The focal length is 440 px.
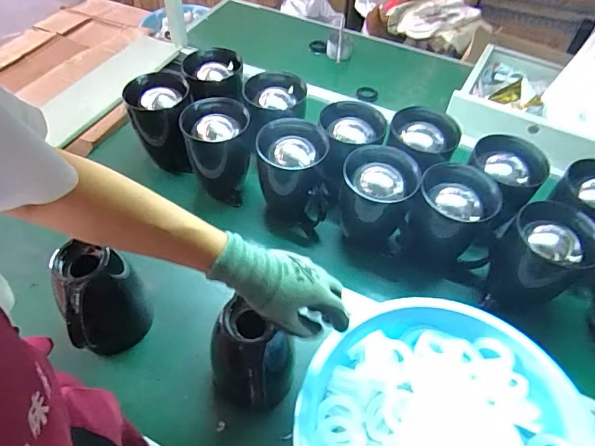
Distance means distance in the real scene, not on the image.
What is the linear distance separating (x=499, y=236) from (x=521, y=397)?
303 mm

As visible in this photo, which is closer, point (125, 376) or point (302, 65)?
point (125, 376)

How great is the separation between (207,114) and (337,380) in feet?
1.803

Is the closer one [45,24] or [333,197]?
[333,197]

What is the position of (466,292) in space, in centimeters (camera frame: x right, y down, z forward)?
(31.9, 13.1, 84.6)

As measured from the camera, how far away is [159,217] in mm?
427

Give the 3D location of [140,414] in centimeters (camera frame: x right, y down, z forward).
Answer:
(-24.2, 29.1, 66.9)

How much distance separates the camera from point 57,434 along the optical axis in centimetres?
32.1

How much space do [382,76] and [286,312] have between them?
99.8 cm

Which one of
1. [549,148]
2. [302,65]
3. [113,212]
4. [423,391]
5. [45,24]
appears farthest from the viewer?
[45,24]

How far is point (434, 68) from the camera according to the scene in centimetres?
128.3

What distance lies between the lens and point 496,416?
1.968 ft

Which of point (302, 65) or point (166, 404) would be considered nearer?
point (166, 404)

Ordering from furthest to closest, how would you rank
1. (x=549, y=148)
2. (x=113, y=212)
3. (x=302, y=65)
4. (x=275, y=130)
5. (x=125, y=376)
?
(x=302, y=65) → (x=549, y=148) → (x=275, y=130) → (x=125, y=376) → (x=113, y=212)

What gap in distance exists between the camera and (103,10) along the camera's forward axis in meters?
2.399

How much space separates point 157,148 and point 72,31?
1798mm

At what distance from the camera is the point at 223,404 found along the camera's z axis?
68.0 cm

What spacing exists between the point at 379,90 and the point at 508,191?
57.9 centimetres

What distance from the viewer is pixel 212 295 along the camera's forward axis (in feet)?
2.618

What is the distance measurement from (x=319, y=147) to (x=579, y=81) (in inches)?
22.78

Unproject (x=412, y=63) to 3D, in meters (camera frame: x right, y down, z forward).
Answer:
(0.338, -0.478, 1.308)

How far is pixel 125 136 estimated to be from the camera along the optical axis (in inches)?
50.66

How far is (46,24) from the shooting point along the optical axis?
2279 mm
